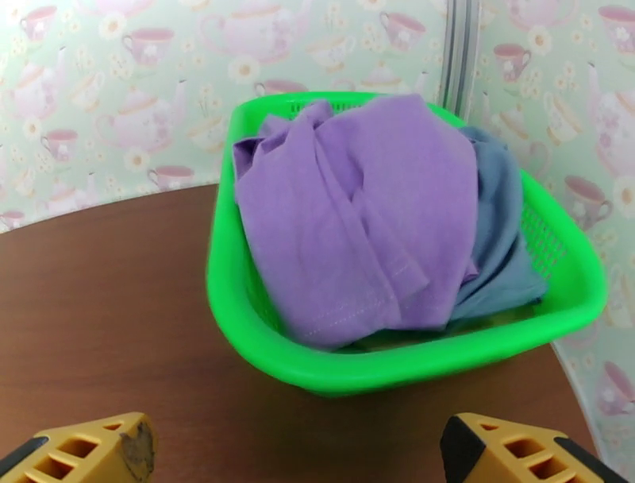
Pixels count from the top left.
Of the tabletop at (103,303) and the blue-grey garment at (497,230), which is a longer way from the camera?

the tabletop

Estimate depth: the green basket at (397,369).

120 millimeters

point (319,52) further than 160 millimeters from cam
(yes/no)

yes

